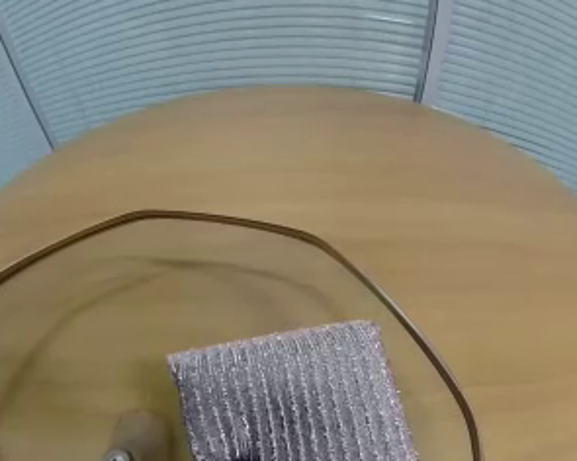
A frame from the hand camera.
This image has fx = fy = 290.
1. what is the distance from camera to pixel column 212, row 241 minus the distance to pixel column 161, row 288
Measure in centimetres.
4.7 cm
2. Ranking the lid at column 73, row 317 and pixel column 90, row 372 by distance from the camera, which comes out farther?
the lid at column 73, row 317
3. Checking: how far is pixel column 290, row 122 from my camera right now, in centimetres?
51.6 cm
